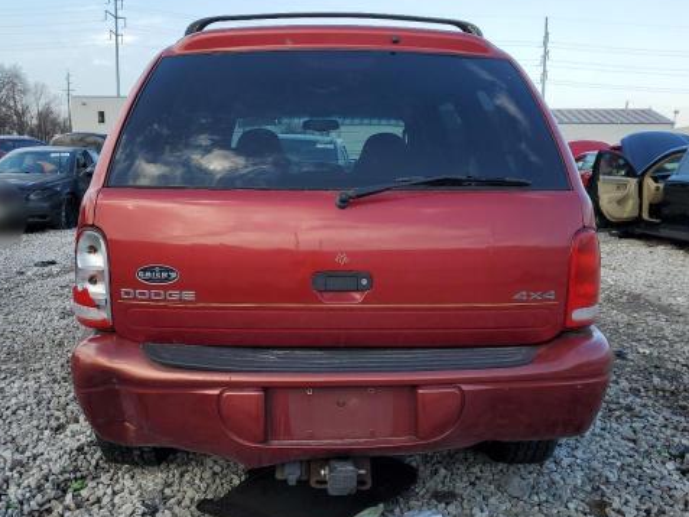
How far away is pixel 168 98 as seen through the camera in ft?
7.91

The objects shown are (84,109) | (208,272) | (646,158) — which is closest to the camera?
(208,272)

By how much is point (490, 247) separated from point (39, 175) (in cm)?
1071

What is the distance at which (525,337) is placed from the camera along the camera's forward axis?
2269mm

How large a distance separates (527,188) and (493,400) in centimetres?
72

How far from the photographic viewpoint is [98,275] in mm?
2233

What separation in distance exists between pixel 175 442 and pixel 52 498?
2.81 ft

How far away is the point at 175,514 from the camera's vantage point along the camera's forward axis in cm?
260

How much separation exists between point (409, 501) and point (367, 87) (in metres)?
1.64

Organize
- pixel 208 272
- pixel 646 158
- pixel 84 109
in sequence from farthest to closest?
pixel 84 109, pixel 646 158, pixel 208 272

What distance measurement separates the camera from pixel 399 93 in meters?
2.49

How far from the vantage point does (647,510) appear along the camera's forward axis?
2.69 m

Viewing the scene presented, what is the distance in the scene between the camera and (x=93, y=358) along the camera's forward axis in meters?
2.22

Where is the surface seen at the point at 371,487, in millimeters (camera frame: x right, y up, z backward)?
(111, -937, -2757)

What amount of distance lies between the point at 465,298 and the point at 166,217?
3.30ft

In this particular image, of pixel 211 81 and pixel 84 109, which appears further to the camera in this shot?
pixel 84 109

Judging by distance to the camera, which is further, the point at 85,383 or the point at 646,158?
the point at 646,158

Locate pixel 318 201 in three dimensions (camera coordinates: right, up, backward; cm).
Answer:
(-8, 18, -216)

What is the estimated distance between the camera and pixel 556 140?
244 centimetres

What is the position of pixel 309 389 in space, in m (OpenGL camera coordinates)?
(-0.11, -0.42, -2.15)

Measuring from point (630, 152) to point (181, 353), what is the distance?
9568 millimetres

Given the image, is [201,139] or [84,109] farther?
[84,109]

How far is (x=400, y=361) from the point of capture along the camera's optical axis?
2202 millimetres
